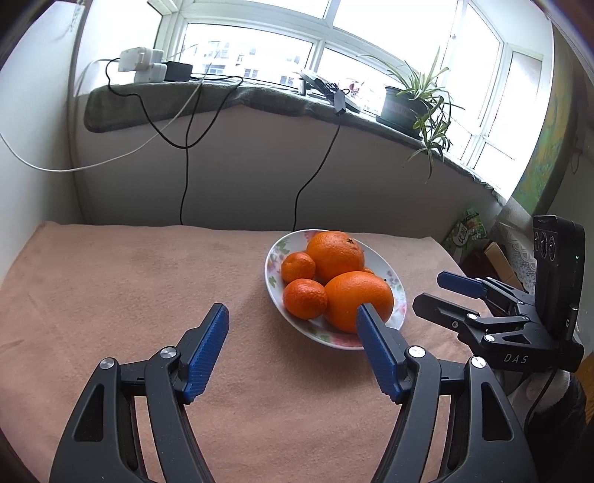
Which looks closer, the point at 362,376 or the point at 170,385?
the point at 170,385

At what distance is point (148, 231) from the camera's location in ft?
0.907

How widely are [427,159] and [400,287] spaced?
0.436 m

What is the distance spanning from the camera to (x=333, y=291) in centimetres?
21.8

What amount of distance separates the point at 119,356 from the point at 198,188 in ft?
1.096

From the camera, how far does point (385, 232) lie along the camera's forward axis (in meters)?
0.649

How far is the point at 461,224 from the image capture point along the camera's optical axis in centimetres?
72.2

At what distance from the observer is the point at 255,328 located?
22.0 cm

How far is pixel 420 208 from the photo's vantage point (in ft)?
2.069

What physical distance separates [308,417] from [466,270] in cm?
90.1

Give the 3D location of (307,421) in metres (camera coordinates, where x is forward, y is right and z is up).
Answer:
(0.155, 0.013, -0.151)

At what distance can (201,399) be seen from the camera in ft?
0.492

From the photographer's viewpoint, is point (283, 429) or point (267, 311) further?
point (267, 311)

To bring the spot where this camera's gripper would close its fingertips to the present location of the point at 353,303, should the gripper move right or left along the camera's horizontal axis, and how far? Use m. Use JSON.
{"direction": "right", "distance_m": 0.057}

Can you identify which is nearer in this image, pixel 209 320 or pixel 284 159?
pixel 209 320

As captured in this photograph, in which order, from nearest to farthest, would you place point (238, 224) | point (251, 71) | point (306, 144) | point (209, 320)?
point (209, 320) < point (306, 144) < point (238, 224) < point (251, 71)

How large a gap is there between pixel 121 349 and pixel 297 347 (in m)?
0.177

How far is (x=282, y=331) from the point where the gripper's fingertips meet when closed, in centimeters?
11.0

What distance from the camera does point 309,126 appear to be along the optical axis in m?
0.389

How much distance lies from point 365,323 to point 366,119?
0.451 metres

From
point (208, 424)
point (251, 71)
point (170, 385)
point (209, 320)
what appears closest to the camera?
point (170, 385)

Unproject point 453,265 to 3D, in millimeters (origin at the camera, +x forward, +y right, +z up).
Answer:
(422, 363, -42)

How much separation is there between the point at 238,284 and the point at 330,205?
336 millimetres

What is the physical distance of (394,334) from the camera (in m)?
0.086

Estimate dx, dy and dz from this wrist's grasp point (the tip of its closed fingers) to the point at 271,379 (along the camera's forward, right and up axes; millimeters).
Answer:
(52, -19, -85)

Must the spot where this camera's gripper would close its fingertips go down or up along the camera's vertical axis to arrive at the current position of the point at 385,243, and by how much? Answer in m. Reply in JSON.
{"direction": "up", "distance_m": 0.041}

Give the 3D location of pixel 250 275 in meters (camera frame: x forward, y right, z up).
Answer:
(0.272, -0.051, -0.034)
